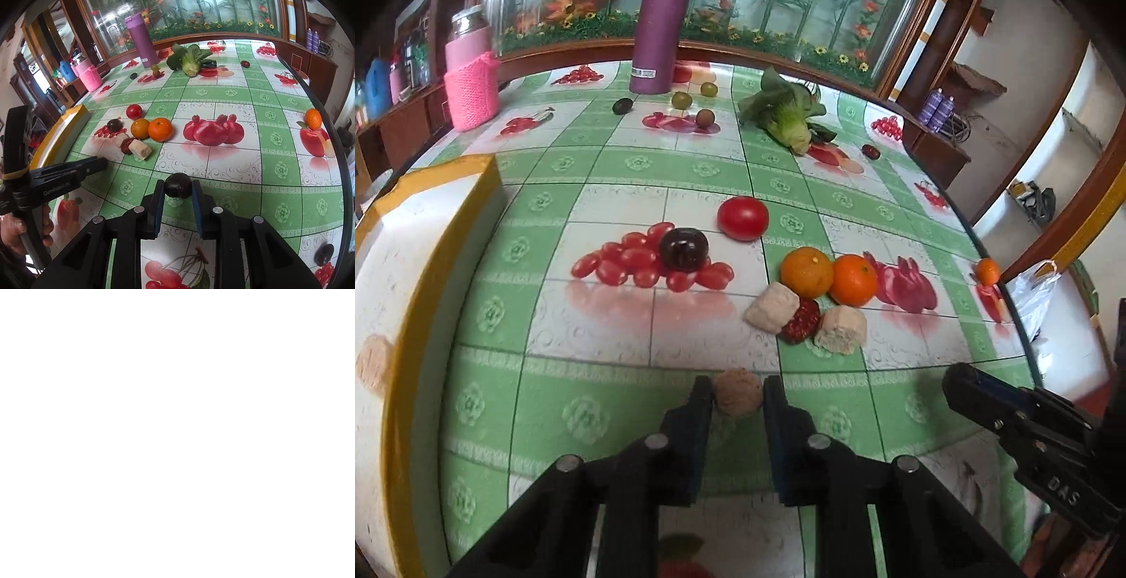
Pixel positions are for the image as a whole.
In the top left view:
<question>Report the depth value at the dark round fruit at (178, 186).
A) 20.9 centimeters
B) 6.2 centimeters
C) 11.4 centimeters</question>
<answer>C) 11.4 centimeters</answer>
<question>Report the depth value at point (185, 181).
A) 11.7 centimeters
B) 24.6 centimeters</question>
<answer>A) 11.7 centimeters</answer>
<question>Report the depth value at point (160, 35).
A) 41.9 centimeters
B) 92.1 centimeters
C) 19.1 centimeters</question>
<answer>B) 92.1 centimeters</answer>
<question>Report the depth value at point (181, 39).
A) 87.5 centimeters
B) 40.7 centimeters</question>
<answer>A) 87.5 centimeters</answer>
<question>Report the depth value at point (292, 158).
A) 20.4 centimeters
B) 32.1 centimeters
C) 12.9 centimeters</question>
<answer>C) 12.9 centimeters</answer>
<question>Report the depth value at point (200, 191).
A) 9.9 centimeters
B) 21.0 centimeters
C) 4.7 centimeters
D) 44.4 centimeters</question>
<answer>A) 9.9 centimeters</answer>
